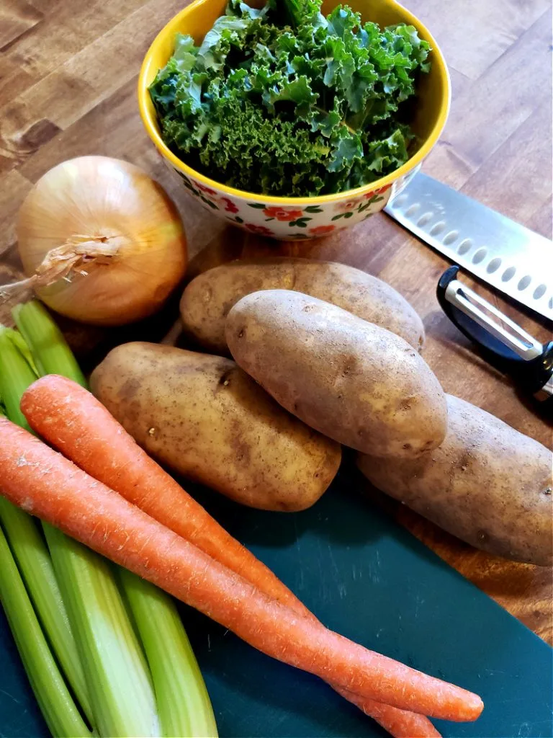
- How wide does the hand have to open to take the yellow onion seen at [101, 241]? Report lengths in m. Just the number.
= 0.083
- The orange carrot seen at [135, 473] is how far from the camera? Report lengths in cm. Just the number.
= 37.2
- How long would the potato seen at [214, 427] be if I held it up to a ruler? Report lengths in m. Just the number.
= 0.119
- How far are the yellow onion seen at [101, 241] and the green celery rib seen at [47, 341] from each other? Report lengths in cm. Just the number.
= 6.1
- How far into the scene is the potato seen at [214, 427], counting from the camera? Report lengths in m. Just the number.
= 0.368
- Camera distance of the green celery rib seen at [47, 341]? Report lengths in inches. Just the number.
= 15.6
